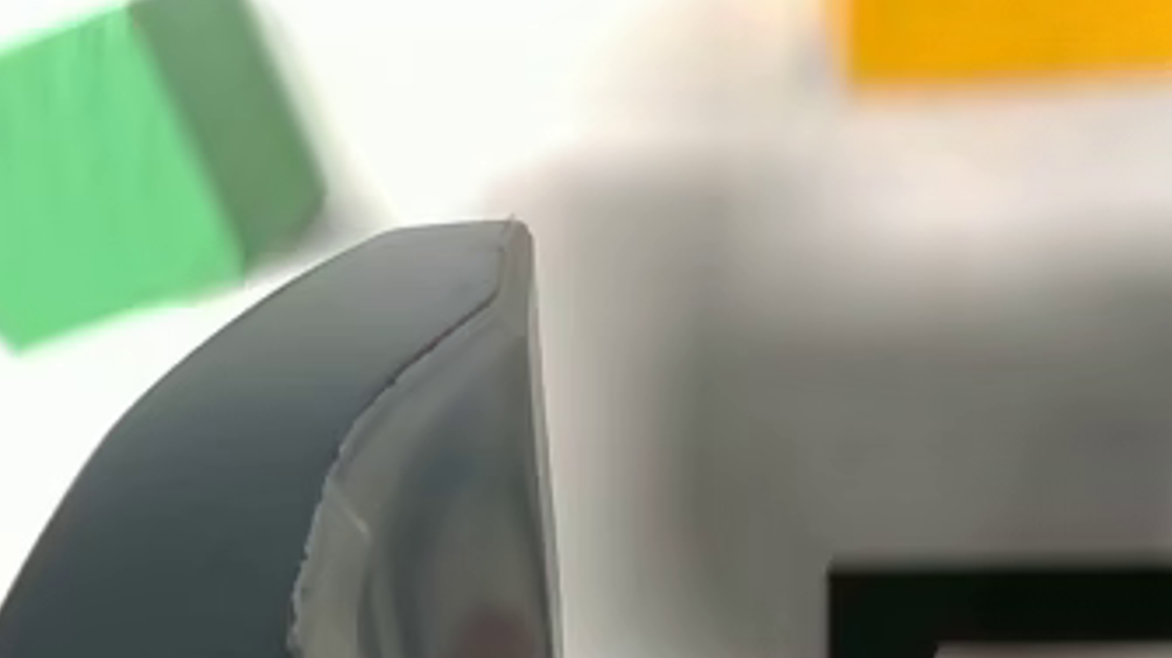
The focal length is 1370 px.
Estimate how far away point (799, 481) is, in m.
0.226
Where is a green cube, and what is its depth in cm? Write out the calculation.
Position in the image: (110, 169)
Endpoints: (55, 33), (162, 304)
Span in the image = sqrt((162 - 55)^2 + (304 - 33)^2) = 291 px
True span ≈ 3.7 cm
Distance = focal length * true span / span in the image = 1370 * 3.7 / 291 = 17.4 cm
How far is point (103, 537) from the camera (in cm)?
8.6
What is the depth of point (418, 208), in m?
0.216
